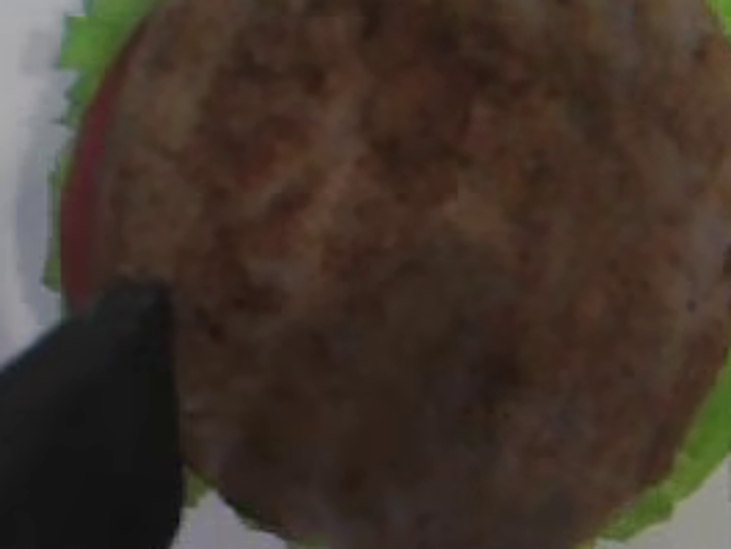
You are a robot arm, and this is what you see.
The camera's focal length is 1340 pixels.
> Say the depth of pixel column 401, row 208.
167mm or so.
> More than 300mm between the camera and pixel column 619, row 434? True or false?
false
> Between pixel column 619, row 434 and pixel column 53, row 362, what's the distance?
Somewhere around 90mm.
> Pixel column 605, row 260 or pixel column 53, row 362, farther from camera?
Looks like pixel column 605, row 260.
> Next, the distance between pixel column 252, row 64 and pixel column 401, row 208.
Looks like 26mm.
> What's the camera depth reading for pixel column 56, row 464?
The camera is 95mm from pixel column 56, row 464.
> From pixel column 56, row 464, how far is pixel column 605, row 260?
I get 90mm.
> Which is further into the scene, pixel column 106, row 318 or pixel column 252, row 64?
Pixel column 252, row 64.
